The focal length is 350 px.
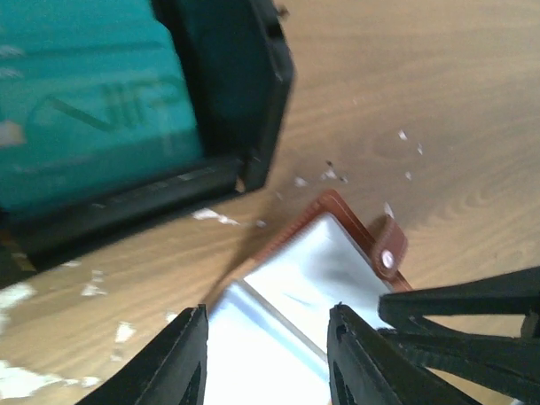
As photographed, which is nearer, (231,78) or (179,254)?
(231,78)

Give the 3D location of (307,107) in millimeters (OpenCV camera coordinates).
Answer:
(24, -62, 228)

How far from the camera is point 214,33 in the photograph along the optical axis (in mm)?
150

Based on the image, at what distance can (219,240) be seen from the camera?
0.631ft

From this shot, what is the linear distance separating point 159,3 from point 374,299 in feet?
0.622

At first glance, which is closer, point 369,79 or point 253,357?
point 253,357

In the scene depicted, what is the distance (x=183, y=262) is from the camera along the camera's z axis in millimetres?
182

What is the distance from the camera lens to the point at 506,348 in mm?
114

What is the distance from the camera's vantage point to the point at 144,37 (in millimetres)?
160

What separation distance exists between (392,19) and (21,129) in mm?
266

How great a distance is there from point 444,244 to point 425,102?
4.68 inches

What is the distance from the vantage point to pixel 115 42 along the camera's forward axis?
0.153m

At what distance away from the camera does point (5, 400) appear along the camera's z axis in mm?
141

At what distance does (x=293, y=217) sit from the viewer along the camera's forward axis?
21.7 centimetres

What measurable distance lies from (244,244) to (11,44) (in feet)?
0.455

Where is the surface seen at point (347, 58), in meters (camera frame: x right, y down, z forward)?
(0.055, -0.102, 0.248)

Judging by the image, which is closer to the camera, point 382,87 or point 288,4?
point 288,4
